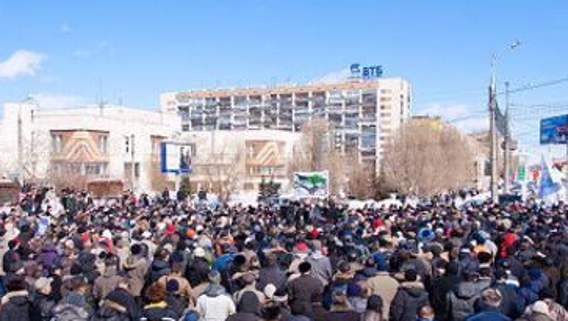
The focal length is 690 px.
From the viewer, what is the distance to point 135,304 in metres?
8.03

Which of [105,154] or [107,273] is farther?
[105,154]

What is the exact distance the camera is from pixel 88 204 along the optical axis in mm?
30815

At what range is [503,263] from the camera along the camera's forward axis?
36.1 ft

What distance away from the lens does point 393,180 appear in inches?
2115

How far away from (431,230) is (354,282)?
27.6ft

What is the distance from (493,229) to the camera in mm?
17596

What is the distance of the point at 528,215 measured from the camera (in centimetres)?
2132

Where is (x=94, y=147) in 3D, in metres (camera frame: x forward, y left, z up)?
(73.89, 20.47, 1.33)

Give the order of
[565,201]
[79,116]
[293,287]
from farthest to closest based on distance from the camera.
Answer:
[79,116] > [565,201] > [293,287]

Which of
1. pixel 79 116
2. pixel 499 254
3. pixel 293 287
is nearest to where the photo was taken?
pixel 293 287

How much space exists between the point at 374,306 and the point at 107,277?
4016 mm

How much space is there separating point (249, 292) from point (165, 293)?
0.91 meters

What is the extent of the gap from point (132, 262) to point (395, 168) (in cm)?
4552

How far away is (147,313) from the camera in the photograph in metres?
6.51

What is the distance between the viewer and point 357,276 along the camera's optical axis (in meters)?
8.77

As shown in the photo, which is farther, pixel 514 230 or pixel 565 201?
pixel 565 201

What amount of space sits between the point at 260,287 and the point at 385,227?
9.18 metres

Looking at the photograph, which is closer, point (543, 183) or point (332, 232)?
point (332, 232)

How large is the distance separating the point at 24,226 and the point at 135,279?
265 inches

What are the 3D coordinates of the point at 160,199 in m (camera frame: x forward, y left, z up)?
(34.32, 6.22, -1.97)

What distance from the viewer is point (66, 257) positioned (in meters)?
11.3

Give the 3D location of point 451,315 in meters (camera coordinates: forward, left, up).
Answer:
(7.71, -1.88, -1.75)
